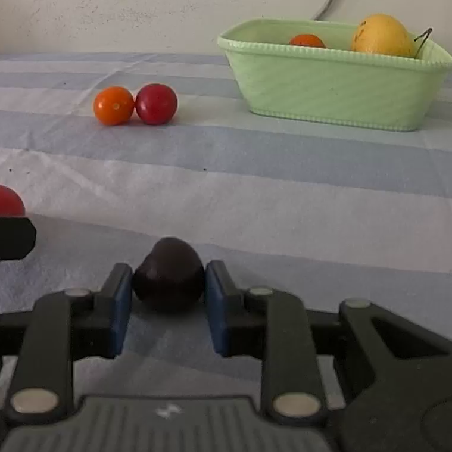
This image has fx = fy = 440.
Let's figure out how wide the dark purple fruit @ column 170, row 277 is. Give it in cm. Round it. About 2 centimetres
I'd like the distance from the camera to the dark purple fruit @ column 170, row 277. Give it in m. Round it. About 0.14 metres
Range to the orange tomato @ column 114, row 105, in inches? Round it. About 12 inches
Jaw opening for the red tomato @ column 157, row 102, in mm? About 28 millimetres
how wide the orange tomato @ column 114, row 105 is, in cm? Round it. About 3 centimetres
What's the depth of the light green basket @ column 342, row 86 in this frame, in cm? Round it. About 27 centimetres
